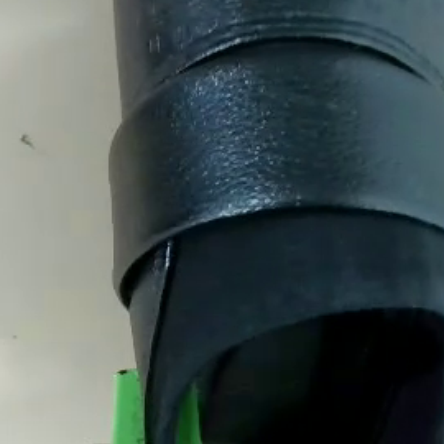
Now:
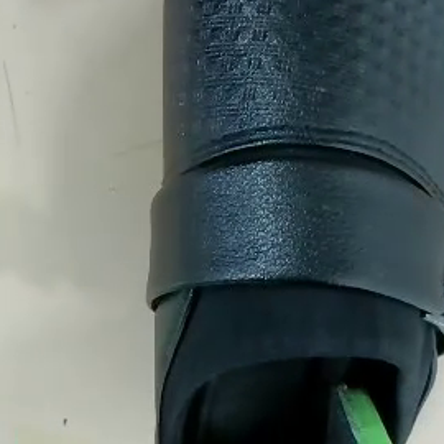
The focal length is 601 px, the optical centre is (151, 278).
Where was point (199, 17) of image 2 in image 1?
moved
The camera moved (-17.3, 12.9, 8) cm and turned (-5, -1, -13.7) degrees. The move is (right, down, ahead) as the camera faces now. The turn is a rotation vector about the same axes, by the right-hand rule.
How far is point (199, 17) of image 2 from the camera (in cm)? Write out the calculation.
Match in image 1: it moved, so can't triangulate
Depth by eye ≈ 11.9 cm
